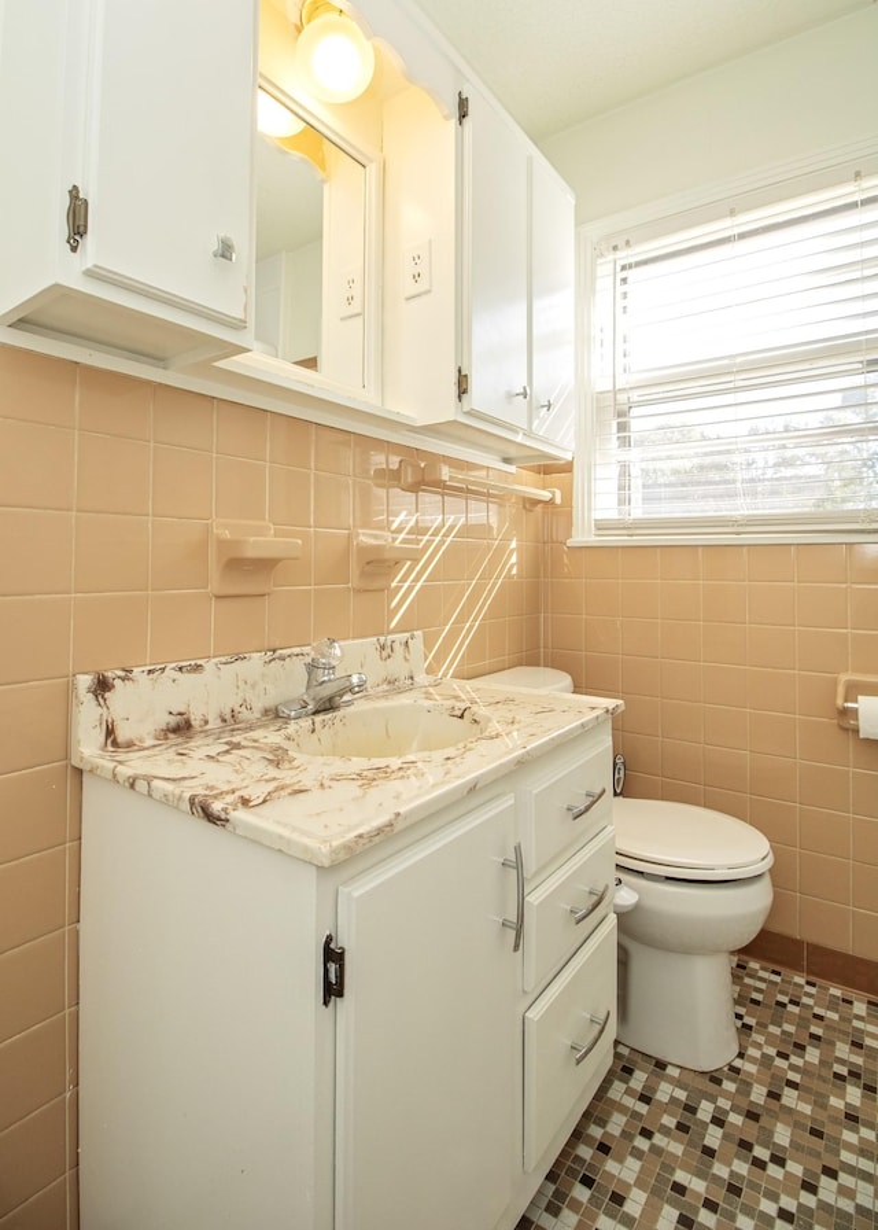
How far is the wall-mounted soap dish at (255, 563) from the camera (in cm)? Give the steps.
Edges: (209, 553), (301, 553)
Actual span ~ 16.4 cm
Apparent span = 301 - 209 = 92 px
Focal length ~ 630 px
Distance from the camera = focal length * actual span / apparent span = 630 * 16.4 / 92 = 112.3 cm
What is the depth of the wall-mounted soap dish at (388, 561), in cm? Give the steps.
Edges: (351, 553), (420, 553)
Actual span ~ 15.7 cm
Apparent span = 420 - 351 = 69 px
Distance from the camera = focal length * actual span / apparent span = 630 * 15.7 / 69 = 143.3 cm
